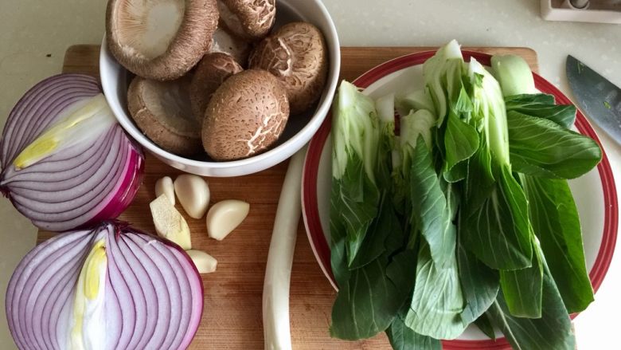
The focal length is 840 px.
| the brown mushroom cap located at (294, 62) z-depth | 451 mm |
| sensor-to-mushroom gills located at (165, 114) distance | 451 mm |
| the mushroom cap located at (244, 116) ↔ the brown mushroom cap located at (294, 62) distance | 50 mm |
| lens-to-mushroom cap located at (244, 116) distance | 421 mm |
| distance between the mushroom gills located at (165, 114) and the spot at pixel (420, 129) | 139 mm |
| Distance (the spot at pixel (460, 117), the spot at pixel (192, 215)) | 168 mm |
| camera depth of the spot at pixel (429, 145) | 450 mm |
